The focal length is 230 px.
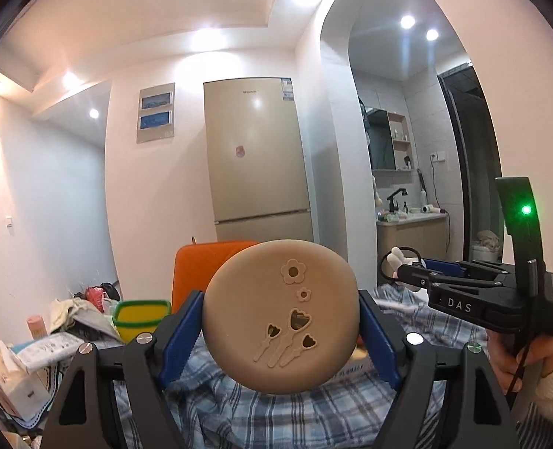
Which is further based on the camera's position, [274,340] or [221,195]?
[221,195]

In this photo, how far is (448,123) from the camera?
58.68 inches

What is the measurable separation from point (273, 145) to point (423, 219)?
1.259 meters

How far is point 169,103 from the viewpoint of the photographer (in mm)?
1499

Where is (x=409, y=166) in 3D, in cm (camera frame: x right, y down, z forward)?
(132.8, -58.6, 193.5)

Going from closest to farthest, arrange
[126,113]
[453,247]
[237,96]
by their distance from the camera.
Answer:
[237,96] < [126,113] < [453,247]

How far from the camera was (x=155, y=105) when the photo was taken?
1.473m

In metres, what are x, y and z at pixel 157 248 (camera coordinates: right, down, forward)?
(-0.917, 0.179, 1.570)

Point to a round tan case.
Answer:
(279,316)

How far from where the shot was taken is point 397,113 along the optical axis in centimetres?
187.1

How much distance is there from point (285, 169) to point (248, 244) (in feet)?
1.936

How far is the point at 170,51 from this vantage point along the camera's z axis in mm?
1390

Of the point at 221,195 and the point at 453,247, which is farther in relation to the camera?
the point at 453,247

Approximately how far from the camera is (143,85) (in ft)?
4.686

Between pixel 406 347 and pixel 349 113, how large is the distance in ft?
5.166

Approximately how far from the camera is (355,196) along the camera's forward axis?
1.386 m

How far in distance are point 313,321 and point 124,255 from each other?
1892 millimetres

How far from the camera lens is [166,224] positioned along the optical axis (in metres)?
1.574
